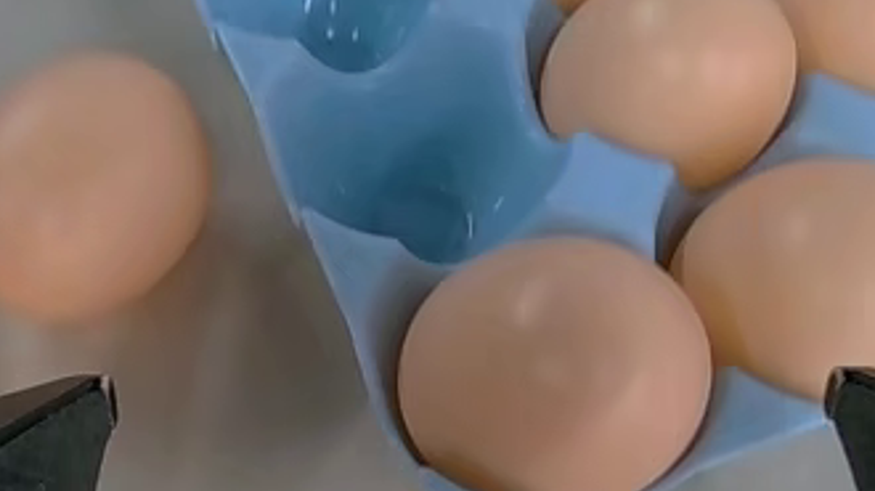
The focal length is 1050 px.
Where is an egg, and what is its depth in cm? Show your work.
Pixel: (672, 65)
Opposite edges: (568, 23), (786, 107)
Apparent span = √((786 - 568)² + (107 - 23)²) = 234 px
Real span ≈ 4.0 cm
Distance = focal length · real span / apparent span = 1050 · 4.0 / 234 = 17.9 cm
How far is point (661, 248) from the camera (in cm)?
17.4
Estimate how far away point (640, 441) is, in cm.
13.6
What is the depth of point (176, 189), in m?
0.172
